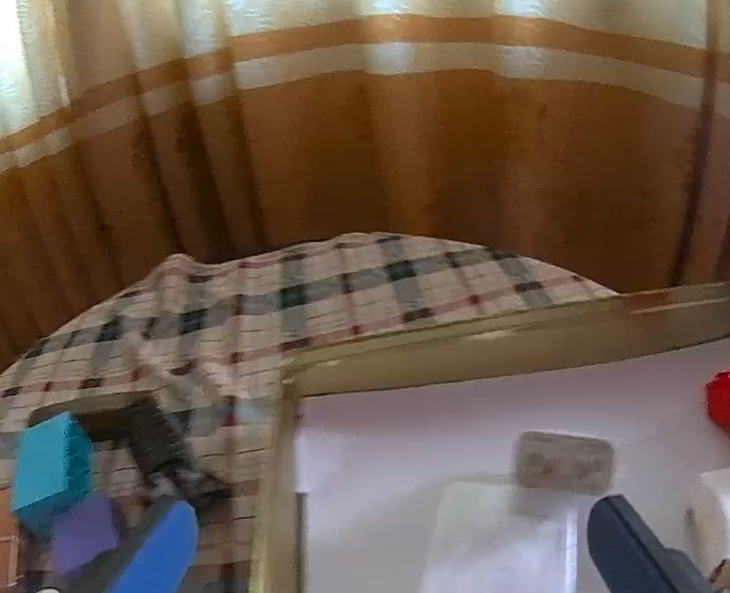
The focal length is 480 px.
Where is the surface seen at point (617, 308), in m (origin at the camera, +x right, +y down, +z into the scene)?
(0.130, 0.003, 0.221)

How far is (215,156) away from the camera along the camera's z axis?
0.576m

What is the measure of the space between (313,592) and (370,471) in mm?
63

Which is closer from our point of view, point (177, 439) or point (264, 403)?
point (177, 439)

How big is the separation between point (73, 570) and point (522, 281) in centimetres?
32.6

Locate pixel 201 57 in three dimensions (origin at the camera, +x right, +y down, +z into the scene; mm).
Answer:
(-199, -297, 505)

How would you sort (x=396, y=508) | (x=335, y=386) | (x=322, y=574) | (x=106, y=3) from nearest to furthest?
(x=322, y=574)
(x=396, y=508)
(x=335, y=386)
(x=106, y=3)

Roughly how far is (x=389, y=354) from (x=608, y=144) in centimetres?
40.7

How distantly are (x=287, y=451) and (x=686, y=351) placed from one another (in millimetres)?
229

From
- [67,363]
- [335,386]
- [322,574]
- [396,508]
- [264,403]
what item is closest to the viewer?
[322,574]

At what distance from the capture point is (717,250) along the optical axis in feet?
1.318

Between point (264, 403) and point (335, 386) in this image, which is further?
point (264, 403)

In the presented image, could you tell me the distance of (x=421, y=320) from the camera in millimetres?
309

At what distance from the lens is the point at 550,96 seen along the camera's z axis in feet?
1.411

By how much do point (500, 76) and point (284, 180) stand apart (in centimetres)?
27.7

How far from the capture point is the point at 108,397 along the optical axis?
10.03 inches

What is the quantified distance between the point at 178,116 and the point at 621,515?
64.6 cm

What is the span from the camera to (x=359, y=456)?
0.698ft

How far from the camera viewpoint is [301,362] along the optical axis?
8.67 inches

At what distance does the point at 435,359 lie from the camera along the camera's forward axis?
0.761ft

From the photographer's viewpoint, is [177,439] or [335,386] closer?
[177,439]

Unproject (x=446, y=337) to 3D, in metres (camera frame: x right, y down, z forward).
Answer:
(0.039, 0.020, 0.226)

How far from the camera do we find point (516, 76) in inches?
16.63
